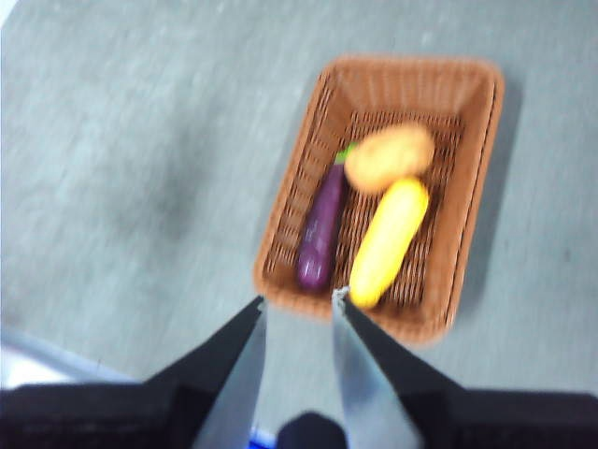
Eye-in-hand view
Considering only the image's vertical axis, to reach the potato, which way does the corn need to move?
Up.
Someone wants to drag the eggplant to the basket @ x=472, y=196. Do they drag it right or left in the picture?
Right.
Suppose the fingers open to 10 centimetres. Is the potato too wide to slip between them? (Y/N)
N.
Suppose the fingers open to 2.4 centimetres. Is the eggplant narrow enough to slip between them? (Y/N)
N.
